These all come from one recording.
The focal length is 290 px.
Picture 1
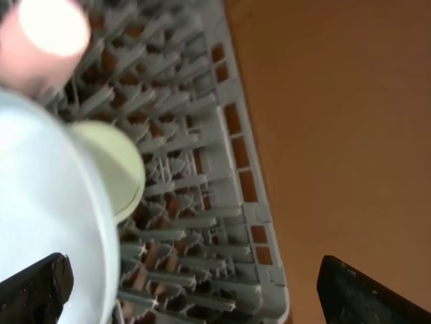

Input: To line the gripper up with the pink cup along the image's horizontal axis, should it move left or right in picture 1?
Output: left
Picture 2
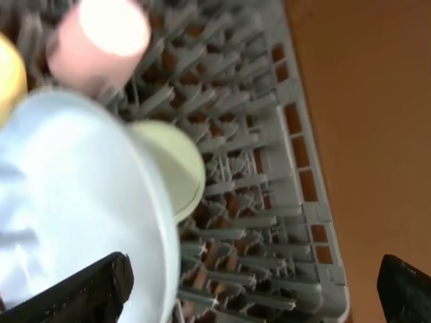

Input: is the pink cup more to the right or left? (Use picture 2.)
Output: left
